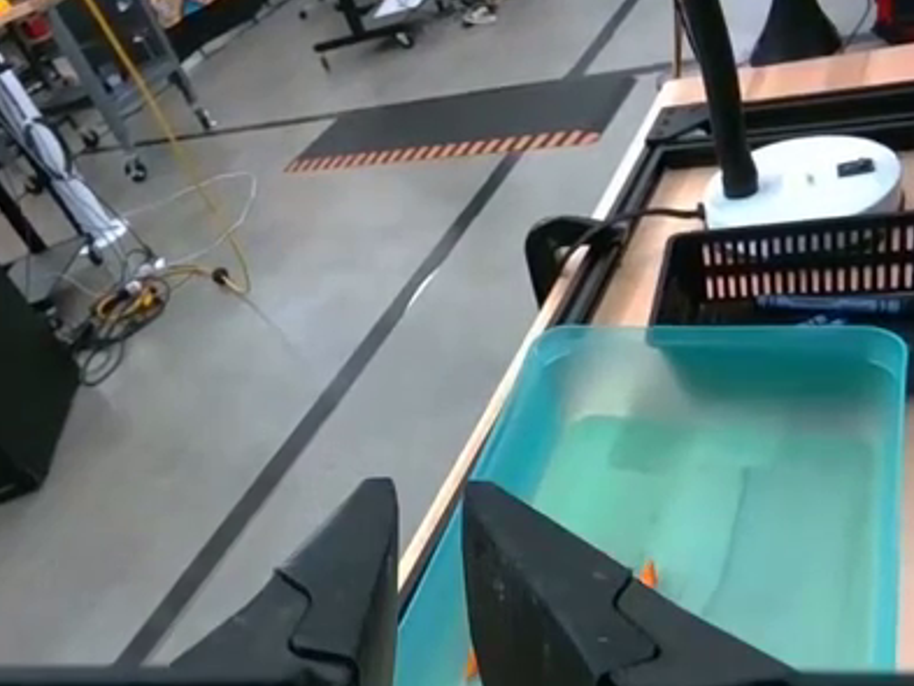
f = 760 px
Question: Check: the teal tray located at (698, 442) lies to the left of the end effector?
Answer: no

Question: How far does the hand have to reach forward to get level with the teal tray located at (698, 442)?
Answer: roughly 29.9 centimeters

